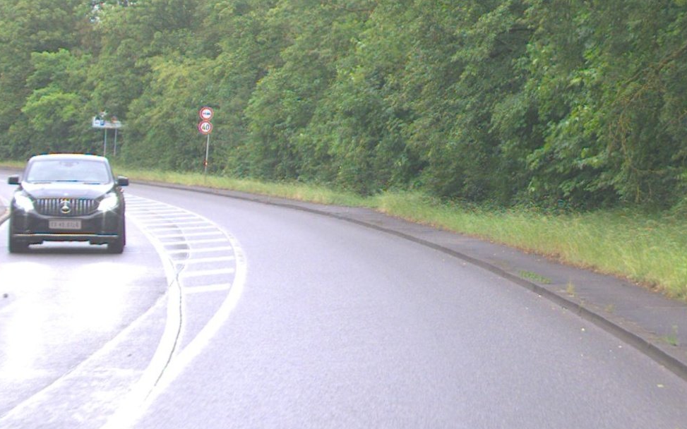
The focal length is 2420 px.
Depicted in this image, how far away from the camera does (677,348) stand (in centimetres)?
1929

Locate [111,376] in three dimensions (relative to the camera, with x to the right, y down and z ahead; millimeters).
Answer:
(-1679, 1164, 17604)

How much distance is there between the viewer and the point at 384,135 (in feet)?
249

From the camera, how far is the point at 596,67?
46.5 m

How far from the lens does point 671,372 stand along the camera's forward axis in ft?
59.5

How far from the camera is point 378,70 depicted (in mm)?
76921

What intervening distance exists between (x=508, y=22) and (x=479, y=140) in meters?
3.20

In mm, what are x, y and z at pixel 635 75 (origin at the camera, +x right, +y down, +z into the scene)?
(5517, -2605, 45551)

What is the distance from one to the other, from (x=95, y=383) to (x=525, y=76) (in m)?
42.9

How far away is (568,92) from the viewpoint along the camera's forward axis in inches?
2164

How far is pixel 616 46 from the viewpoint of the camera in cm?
5414

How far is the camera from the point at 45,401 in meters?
15.7

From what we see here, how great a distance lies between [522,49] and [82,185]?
862 inches

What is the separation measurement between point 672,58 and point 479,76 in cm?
1425

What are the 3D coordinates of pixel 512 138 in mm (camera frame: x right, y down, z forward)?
(4450, -1994, 63667)

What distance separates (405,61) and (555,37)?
41.4 feet

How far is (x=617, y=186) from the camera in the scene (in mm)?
55911

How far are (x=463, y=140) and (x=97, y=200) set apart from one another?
1936cm
